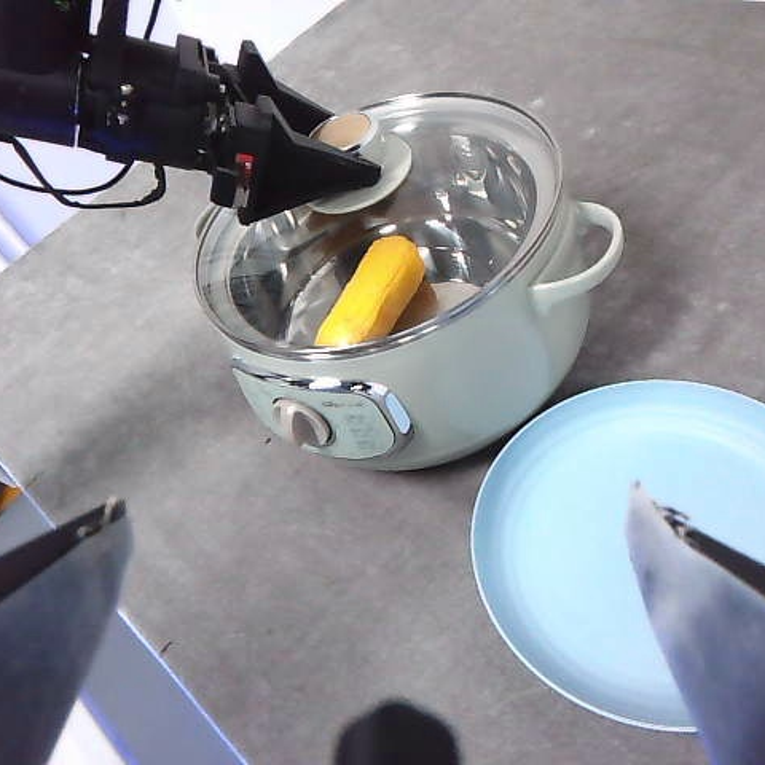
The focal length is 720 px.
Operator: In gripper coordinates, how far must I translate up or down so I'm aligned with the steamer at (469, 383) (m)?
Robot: The up/down move of the end effector in its own frame that lines it up with the steamer at (469, 383) is 0.077m down.
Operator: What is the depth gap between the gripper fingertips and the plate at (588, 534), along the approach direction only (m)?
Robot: Roughly 0.239m.
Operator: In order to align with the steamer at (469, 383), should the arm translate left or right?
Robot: It's right for the steamer at (469, 383).
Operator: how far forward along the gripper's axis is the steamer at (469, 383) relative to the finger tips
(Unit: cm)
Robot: It's 26.5cm.
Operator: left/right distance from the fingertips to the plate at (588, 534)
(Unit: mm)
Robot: 118mm to the right, more or less.
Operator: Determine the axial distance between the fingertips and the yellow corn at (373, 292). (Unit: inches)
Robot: 14.1in.
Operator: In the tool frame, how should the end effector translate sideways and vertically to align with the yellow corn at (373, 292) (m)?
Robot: It's 0.007m to the left and 0.048m down in the gripper's frame.
